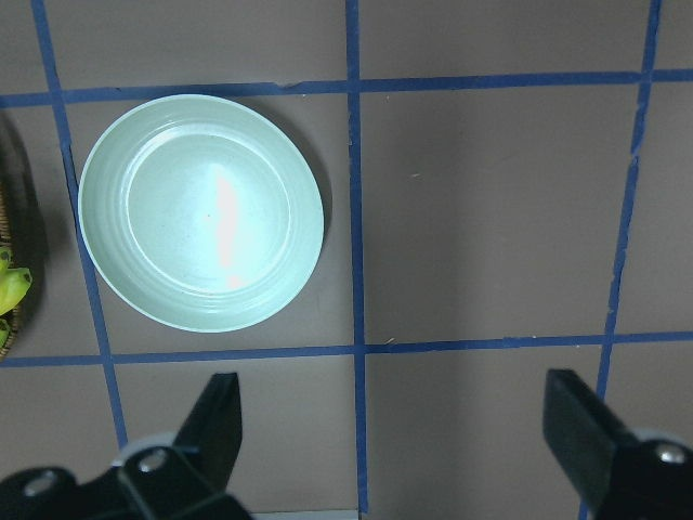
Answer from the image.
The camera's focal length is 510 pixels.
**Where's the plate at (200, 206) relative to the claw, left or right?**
I'm going with left.

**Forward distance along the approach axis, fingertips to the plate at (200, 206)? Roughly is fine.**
11 in forward.

